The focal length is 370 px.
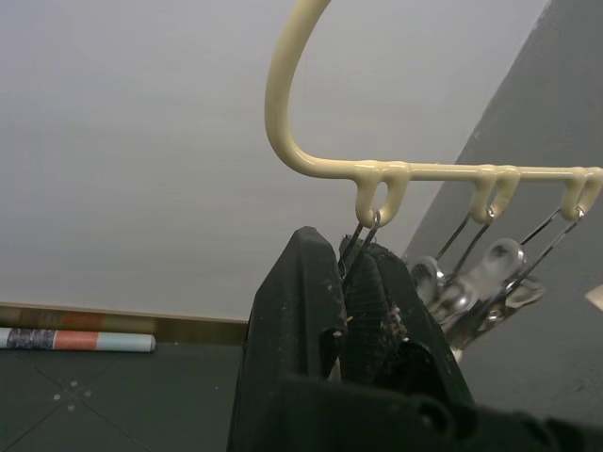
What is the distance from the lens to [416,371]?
6.5 cm

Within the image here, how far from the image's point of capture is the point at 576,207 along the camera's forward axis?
15.4 cm

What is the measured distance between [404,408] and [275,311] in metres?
0.027

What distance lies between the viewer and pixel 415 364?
0.065 metres

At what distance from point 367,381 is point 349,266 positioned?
3.0 centimetres

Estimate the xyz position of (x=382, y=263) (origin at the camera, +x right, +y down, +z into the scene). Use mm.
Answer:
(18, 8, 83)

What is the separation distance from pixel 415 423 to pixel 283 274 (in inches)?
1.44

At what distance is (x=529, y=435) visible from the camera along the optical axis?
0.053 meters

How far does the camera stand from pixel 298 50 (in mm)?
89

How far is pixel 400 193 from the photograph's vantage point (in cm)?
10.9

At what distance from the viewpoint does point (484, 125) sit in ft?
3.034

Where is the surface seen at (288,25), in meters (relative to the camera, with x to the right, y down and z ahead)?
(-0.003, -0.045, 0.083)

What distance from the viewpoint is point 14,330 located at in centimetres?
92.2

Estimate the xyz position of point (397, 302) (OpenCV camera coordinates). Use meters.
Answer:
(0.018, 0.015, 0.071)

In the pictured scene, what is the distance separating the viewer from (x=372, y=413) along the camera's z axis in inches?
1.92
